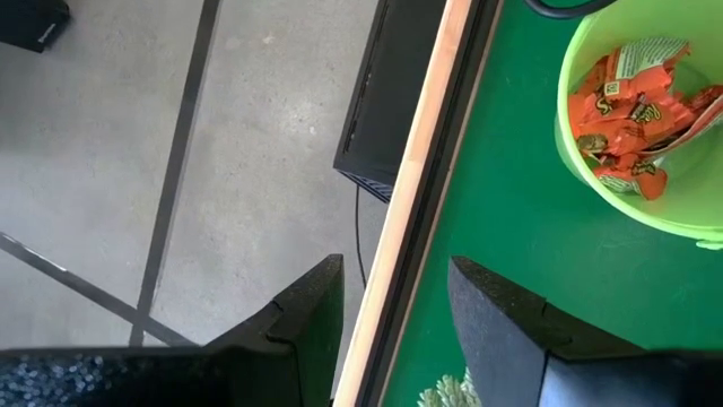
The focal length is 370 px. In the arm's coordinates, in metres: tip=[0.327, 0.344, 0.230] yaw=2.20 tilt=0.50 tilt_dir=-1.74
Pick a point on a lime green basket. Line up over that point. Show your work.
Lime green basket: pixel (684, 213)
Spot straight below the gripper: (469, 229)
Offset right in the image ≈ 0.132 m
Offset up in the image ≈ 0.015 m
Image right, in the arm's axes = (cos(yaw), sin(yaw)) = (cos(2.20), sin(2.20)) = (-0.589, 0.808)
Image up, in the arm's axes = (-sin(yaw), cos(yaw)) = (-0.808, -0.589)
Move = offset right * image right + offset up * image up = 0.132 * (-0.589, 0.808) + 0.015 * (-0.808, -0.589) = (-0.090, 0.098) m
Target = tip + move = (0.327, 0.344) + (-0.090, 0.098) = (0.237, 0.442) m
Distance to move = sqrt((-0.090)^2 + 0.098^2) = 0.133 m
Lined up to begin with (within 0.02 m)? 0.133 >= 0.02, so no
